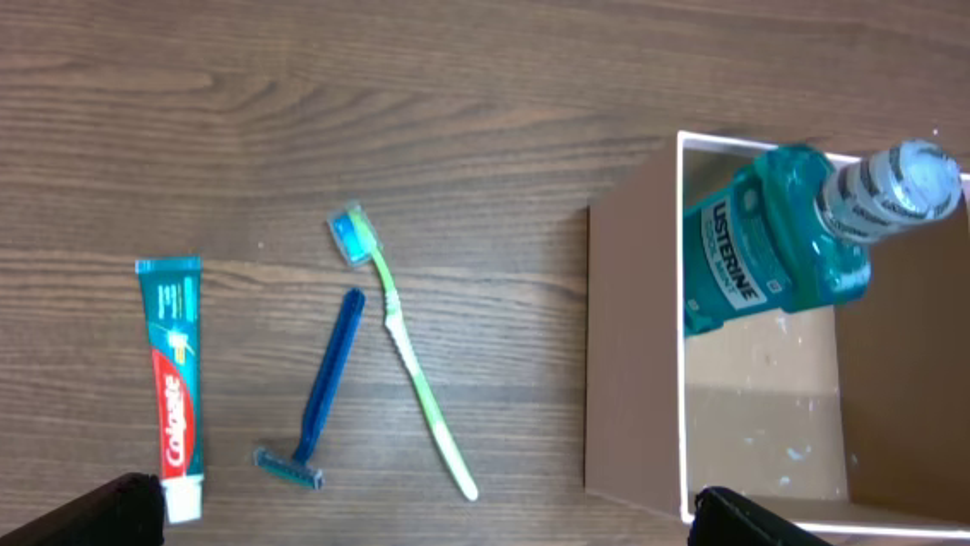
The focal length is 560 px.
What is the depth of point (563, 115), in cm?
38.3
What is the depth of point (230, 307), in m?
0.326
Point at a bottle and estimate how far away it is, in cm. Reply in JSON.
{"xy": [782, 231], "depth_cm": 24.4}
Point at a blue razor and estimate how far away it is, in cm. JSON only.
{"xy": [291, 469], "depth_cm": 30.9}
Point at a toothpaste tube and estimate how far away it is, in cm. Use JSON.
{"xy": [170, 276], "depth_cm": 31.6}
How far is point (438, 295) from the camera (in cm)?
34.6
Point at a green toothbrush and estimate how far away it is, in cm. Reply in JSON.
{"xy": [351, 230], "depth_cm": 33.3}
